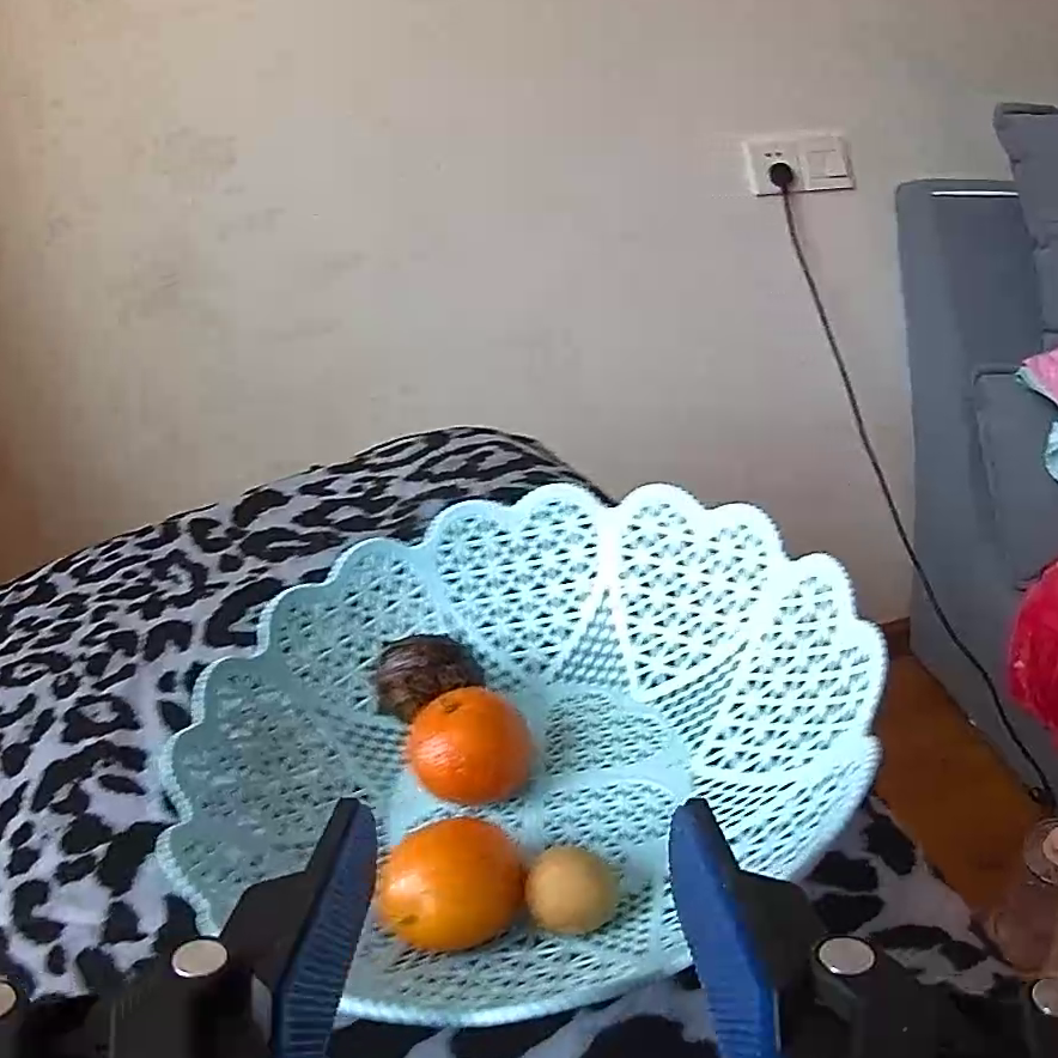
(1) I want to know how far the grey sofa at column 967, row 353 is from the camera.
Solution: approximately 0.904 metres
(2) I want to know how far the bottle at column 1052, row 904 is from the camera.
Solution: approximately 0.652 metres
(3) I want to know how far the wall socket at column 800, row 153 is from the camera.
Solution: approximately 0.874 metres
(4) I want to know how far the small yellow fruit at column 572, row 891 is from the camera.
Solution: approximately 0.184 metres
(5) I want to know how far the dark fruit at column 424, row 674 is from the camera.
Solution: approximately 0.248 metres
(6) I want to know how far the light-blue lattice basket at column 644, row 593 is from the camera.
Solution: approximately 0.281 metres
